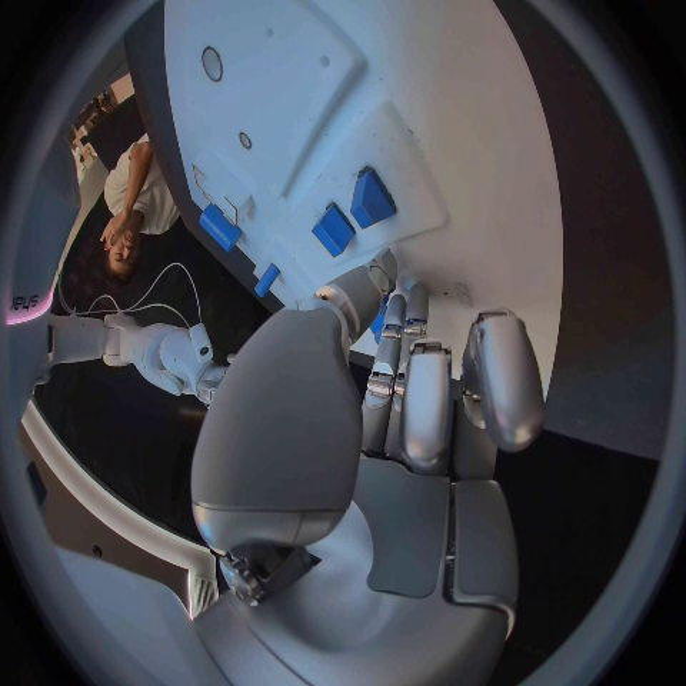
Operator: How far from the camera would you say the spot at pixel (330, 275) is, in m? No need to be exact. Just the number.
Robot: 0.19
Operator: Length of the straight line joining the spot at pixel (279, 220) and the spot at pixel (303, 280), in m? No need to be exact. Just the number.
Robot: 0.08
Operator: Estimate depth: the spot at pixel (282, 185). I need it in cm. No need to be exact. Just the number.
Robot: 12
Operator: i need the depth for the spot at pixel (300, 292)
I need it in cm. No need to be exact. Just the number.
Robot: 26
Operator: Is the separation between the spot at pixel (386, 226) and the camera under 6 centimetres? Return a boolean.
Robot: False
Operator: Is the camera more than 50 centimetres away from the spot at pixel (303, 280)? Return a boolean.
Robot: False
